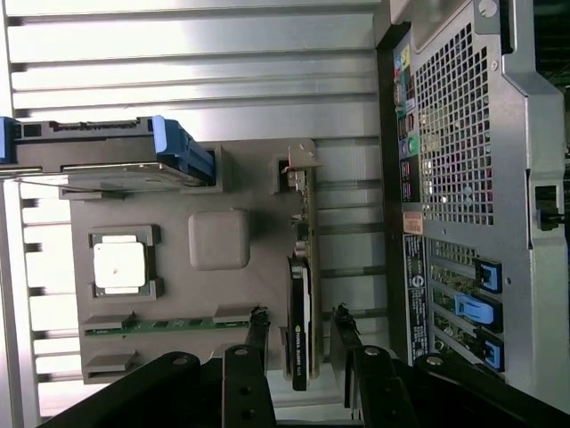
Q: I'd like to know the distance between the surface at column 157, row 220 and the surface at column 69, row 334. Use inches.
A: 5.3 inches.
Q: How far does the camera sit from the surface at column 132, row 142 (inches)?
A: 6.3 inches.
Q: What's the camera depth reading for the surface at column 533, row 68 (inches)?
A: 6.5 inches.
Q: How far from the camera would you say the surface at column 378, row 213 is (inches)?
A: 12.6 inches.
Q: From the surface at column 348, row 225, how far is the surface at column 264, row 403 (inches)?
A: 10.0 inches.
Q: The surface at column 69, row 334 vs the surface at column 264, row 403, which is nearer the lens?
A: The surface at column 264, row 403.
